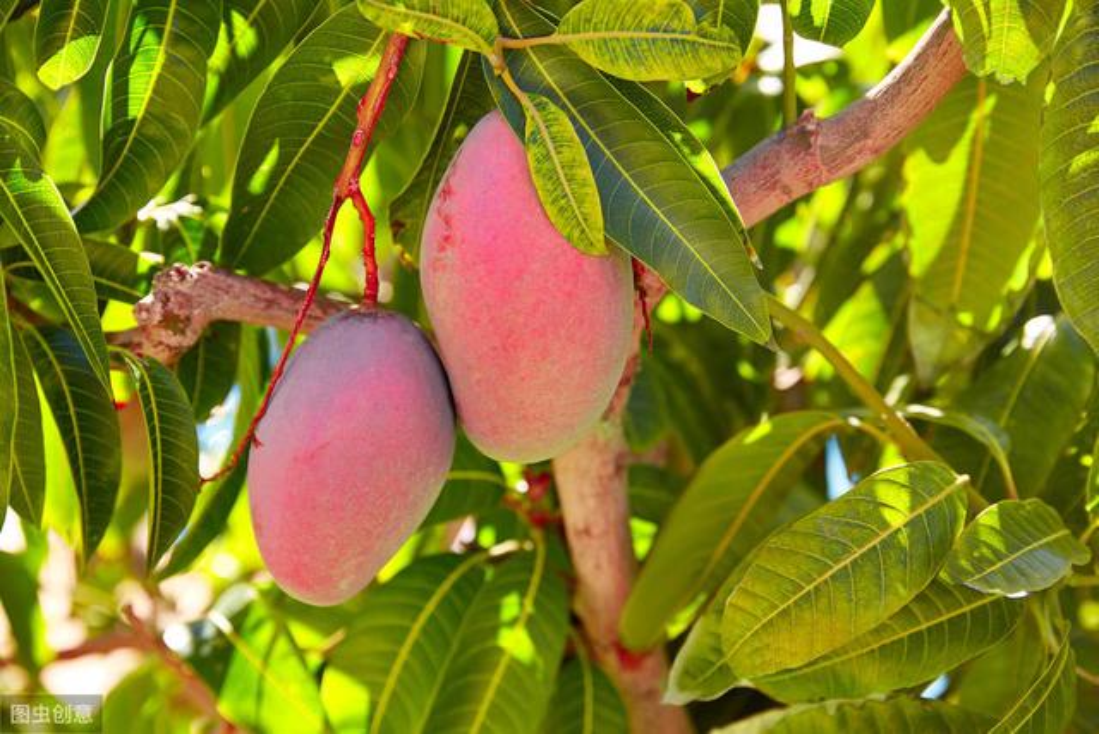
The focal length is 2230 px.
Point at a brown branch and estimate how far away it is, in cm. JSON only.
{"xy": [847, 131], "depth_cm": 85.0}
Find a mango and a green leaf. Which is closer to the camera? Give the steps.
Mango: at (517, 305), depth ≈ 75.8 cm
Green leaf: at (972, 219), depth ≈ 102.0 cm
Comparison: 75.8 < 102.0
Closer to the camera: mango
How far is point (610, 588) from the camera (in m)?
1.051
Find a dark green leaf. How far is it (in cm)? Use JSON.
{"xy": [902, 647], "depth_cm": 85.4}
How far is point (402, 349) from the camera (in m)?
0.790
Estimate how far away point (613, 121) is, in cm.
77.2
